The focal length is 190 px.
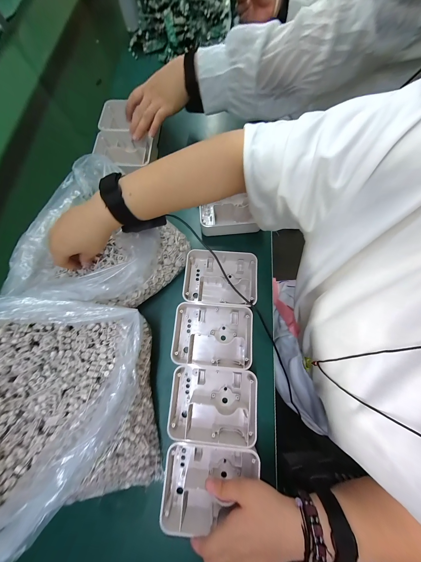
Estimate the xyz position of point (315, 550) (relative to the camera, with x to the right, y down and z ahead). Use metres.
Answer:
(0.110, 0.281, 0.194)

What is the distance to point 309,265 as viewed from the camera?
262mm

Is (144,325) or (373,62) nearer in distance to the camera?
(144,325)

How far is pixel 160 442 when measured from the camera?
0.295 meters

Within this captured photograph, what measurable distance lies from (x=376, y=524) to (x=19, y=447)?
42.7cm

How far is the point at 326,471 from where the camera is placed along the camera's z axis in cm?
25.0

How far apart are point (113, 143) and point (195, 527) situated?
0.703 m

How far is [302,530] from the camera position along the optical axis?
0.201 m

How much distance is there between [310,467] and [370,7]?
698 mm

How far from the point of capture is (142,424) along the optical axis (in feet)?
0.869

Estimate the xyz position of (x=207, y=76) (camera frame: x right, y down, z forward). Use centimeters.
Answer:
(-0.7, -38.8, 35.3)

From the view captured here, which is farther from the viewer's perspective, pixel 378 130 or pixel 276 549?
pixel 276 549

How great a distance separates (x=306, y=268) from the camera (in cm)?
27.3

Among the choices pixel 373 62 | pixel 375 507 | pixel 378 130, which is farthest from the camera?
pixel 373 62

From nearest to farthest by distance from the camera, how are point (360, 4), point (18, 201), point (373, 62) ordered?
point (360, 4), point (373, 62), point (18, 201)

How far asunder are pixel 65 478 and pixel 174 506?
6.98 inches

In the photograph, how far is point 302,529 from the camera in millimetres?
201

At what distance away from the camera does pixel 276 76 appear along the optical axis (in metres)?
0.343

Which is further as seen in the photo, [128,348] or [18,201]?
[18,201]

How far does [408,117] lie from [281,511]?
0.389 meters

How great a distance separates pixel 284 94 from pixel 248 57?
3.82 inches

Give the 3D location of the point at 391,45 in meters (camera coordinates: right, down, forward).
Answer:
(0.331, -0.430, 0.339)

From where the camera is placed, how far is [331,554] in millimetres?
190
